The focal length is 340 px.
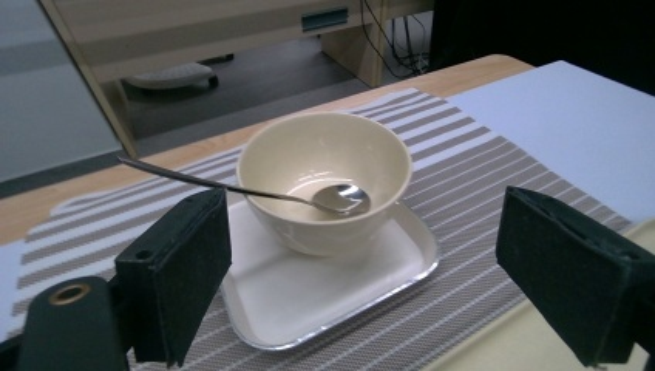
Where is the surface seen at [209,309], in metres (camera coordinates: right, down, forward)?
(-0.081, 0.084, 0.227)

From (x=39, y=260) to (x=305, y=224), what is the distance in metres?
0.226

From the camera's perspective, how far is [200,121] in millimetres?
1511

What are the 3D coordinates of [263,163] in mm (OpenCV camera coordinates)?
(-50, -17, 259)

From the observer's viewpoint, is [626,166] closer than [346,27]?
Yes

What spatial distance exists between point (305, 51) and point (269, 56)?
0.218m

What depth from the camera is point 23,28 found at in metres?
0.945

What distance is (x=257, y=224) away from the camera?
278mm

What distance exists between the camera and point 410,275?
0.238m

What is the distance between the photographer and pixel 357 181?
0.289 meters

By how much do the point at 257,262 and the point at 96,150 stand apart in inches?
51.29

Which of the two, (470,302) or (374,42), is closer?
(470,302)

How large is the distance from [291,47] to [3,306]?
2116 millimetres

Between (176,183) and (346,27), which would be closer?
(176,183)

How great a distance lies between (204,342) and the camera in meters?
0.211

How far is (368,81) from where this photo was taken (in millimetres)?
1728

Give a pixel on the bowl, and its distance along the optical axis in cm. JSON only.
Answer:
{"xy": [325, 178], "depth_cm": 29.0}

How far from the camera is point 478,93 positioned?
42.8 centimetres
